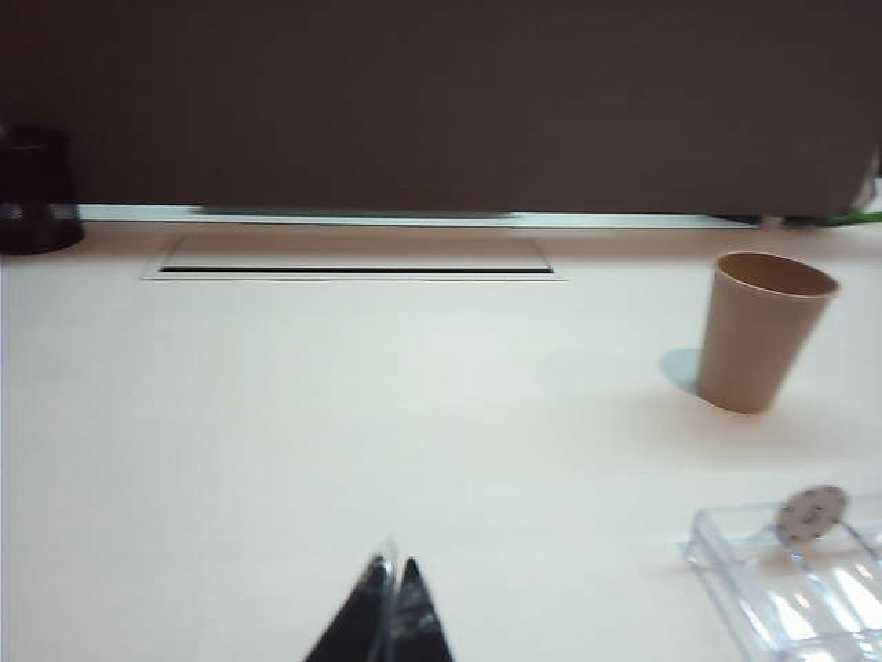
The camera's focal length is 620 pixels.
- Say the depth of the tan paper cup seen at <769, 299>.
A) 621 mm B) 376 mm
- B
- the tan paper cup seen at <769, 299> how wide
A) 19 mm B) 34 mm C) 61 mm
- C
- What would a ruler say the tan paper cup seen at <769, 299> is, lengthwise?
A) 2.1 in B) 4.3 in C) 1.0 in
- B
